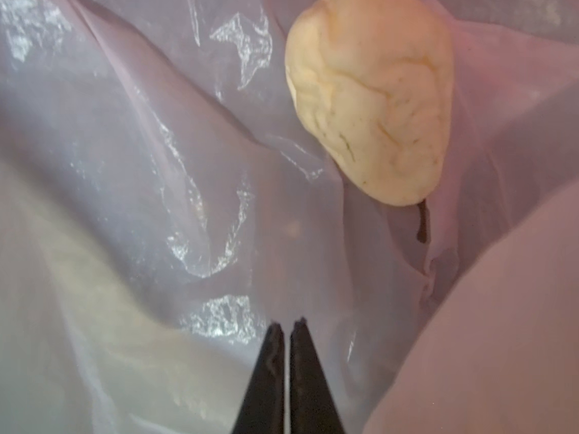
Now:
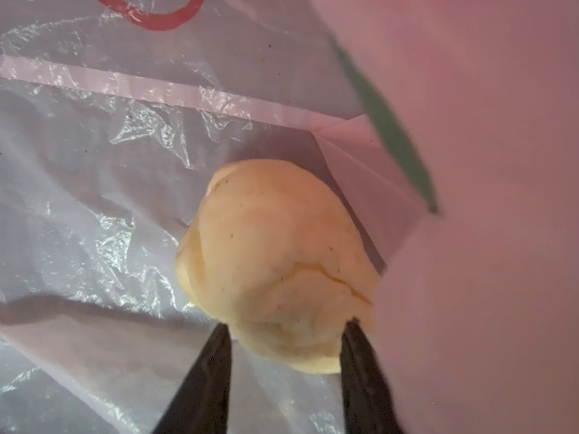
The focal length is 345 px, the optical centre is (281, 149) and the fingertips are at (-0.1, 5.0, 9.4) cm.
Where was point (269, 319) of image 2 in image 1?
[386, 87]
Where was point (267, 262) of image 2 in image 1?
[407, 38]
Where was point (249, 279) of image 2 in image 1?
[387, 46]
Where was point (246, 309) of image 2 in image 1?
[371, 70]
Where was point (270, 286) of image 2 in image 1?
[399, 60]
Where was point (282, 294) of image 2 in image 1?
[407, 71]
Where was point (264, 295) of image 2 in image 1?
[391, 65]
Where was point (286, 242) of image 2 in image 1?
[427, 31]
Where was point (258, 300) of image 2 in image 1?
[384, 67]
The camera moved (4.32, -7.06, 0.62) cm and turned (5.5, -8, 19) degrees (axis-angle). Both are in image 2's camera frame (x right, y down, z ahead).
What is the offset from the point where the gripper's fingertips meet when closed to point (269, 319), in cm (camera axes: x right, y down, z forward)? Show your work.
Same point in image 1: (386, 87)
Lens distortion: small
With the camera's turn undone = (386, 87) rotated by (-5.5, 8, -19) degrees = (416, 78)
Shift in y = 78 - 319 = -241 px
Pixels from centre = 78 - 149 = -71 px
Depth = (focal length * move down - pixels from centre * move ahead) / shift = (345 * (-7.06) - (-71) * 0.62) / (-241) = (-2435.7 - (-44.02)) / (-241) = -2391.68 / (-241) = 9.9 cm
Right of the camera: about -0.3 cm
Down from the camera: about 4.6 cm
From the fingertips = (right, down, depth) - fingertips = (-0.3, 4.6, 9.9) - (-0.1, 5.0, 9.4) = (-0.2, -0.4, 0.5) cm
If I closed now, would that point be between the fingertips? maybe
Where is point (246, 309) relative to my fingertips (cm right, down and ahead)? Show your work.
Same point in image 1: (371, 70)
Lens distortion: small
With the camera's turn undone = (371, 70) rotated by (-5.5, 8, -19) degrees = (395, 68)
Shift in y = 68 - 309 = -241 px
Pixels from centre = 68 - 149 = -81 px
Depth = (focal length * move down - pixels from centre * move ahead) / shift = (345 * (-7.06) - (-81) * 0.62) / (-241) = (-2435.7 - (-50.22)) / (-241) = -2385.48 / (-241) = 9.9 cm
Right of the camera: about -1.0 cm
Down from the camera: about 4.3 cm
From the fingertips = (right, down, depth) - fingertips = (-1.0, 4.3, 9.9) - (-0.1, 5.0, 9.4) = (-0.9, -0.7, 0.5) cm
If I closed now, would that point be between the fingertips? maybe
